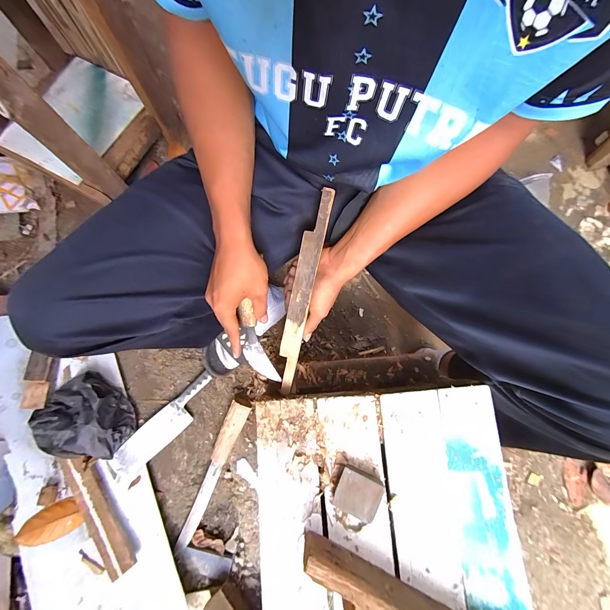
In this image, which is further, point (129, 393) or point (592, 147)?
point (592, 147)

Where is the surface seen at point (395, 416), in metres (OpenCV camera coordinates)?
(0.128, 0.158, 0.400)

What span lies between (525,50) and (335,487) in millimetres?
467

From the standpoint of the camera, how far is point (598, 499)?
67.2 cm

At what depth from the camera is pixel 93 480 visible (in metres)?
0.655

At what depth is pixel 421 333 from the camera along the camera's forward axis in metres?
0.778

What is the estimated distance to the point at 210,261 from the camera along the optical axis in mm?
395

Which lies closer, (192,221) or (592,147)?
(192,221)

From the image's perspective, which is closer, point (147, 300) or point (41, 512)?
point (147, 300)

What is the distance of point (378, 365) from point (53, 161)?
1049 mm

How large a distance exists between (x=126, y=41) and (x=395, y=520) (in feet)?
3.514

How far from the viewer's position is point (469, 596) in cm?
37.0

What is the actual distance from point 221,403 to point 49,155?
0.873m

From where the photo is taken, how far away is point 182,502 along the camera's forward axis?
692mm

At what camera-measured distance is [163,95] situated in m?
0.813

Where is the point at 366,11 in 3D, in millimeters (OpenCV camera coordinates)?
(44, -212, 205)

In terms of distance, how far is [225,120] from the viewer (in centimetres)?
32.3

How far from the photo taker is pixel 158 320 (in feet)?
1.260

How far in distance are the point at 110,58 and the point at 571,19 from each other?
113.2 centimetres

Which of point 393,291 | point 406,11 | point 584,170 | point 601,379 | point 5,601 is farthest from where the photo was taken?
point 584,170

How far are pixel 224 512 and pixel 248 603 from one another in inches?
8.10

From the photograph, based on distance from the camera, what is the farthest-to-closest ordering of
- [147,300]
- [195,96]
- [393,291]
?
[393,291], [147,300], [195,96]

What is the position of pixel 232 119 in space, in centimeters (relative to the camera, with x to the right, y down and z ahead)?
(-8.3, -21.3, 32.6)
